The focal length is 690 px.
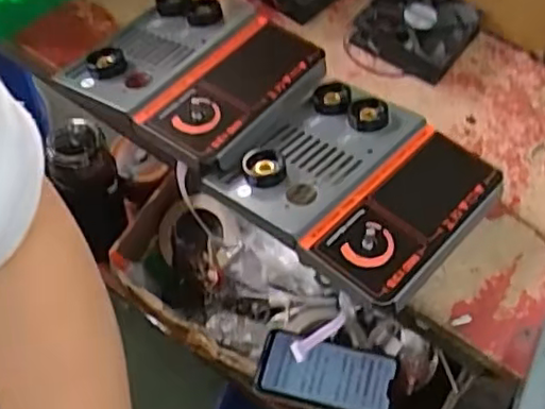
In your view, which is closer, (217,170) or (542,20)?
(217,170)

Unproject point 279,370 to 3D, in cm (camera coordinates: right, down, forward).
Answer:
(0.9, 18.9, 79.1)

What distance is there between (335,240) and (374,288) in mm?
43

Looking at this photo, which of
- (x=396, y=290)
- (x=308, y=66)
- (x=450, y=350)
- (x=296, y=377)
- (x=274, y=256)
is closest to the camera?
(x=396, y=290)

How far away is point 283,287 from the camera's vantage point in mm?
904

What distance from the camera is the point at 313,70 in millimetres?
560

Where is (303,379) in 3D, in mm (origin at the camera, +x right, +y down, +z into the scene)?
(35, 198, 784)

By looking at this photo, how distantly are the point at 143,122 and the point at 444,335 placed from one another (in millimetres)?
270

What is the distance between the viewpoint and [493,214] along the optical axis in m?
0.527

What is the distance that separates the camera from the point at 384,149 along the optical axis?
0.517m

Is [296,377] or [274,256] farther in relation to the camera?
[274,256]

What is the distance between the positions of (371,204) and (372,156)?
0.046 meters

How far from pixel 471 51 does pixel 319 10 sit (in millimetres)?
145

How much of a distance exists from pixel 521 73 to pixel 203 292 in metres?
0.491

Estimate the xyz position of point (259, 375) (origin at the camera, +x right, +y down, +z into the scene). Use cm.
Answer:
(-1.4, 19.4, 79.2)

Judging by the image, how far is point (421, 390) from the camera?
780 millimetres

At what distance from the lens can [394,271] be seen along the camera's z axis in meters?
0.454

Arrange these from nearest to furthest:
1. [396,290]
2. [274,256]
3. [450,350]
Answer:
[396,290] → [450,350] → [274,256]

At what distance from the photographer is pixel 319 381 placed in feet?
2.572

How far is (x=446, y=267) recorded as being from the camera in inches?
19.44

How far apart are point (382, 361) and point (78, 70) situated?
46.2 cm

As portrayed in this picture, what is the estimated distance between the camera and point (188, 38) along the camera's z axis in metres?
0.579
